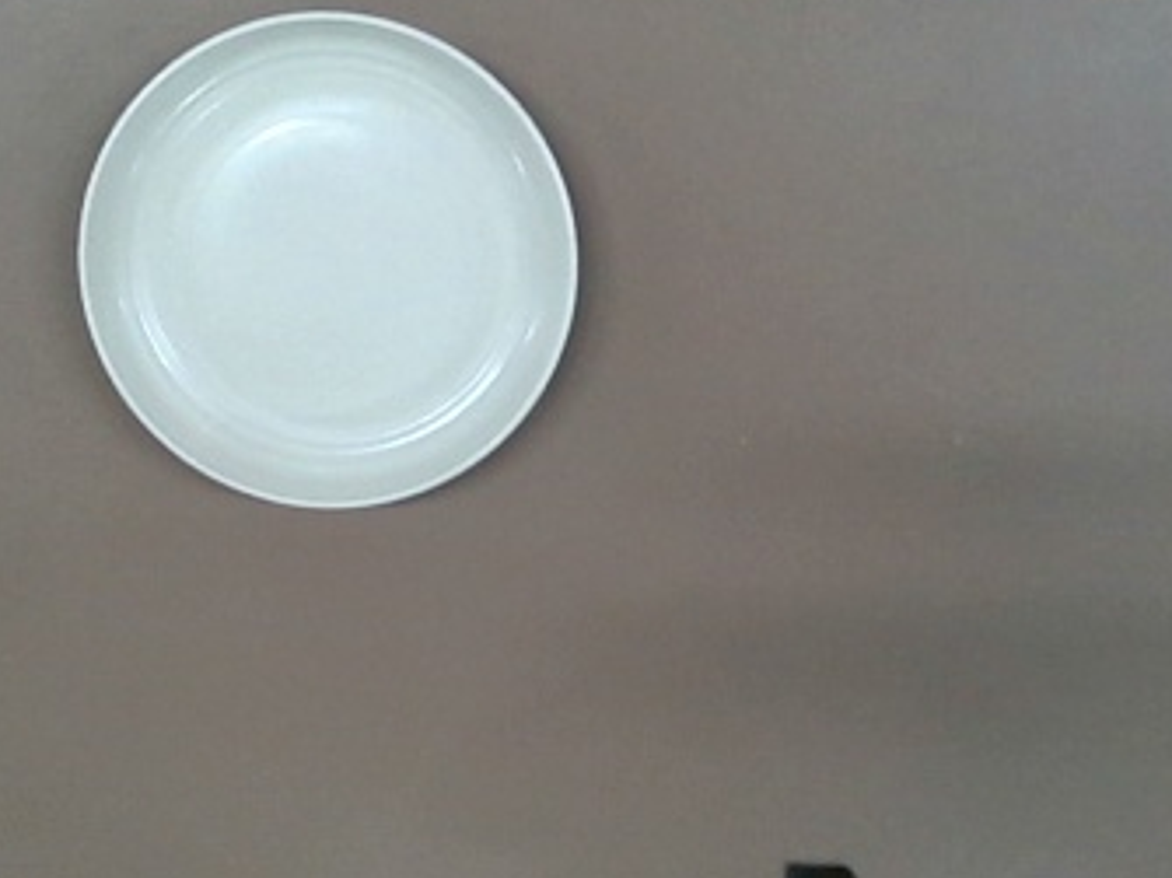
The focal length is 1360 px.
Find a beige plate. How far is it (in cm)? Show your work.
Location: (330, 264)
Opposite edges: (78, 260), (579, 260)
Apparent span = 579 − 78 = 501 px
Actual span ≈ 20.0 cm
Distance = focal length × actual span ÷ apparent span = 1360 × 20.0 ÷ 501 = 54.3 cm
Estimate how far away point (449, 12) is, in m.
0.54
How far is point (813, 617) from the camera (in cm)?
59.7
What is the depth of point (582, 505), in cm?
58.6
